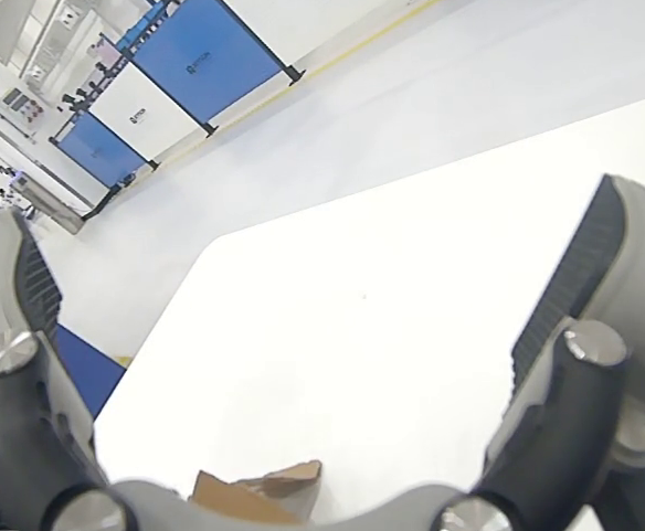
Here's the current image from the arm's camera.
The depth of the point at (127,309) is 337 centimeters.
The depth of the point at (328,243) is 72 centimeters.
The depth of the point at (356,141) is 262 centimeters.
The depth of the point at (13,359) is 8 centimeters.
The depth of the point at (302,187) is 270 centimeters.
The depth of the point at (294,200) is 267 centimeters.
